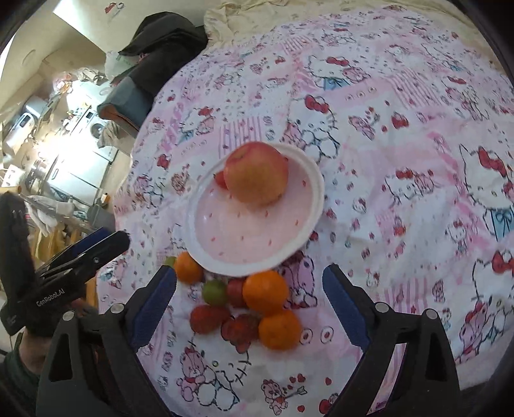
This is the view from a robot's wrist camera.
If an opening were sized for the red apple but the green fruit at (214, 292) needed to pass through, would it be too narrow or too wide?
too wide
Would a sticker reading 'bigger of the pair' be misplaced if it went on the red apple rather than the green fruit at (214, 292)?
no
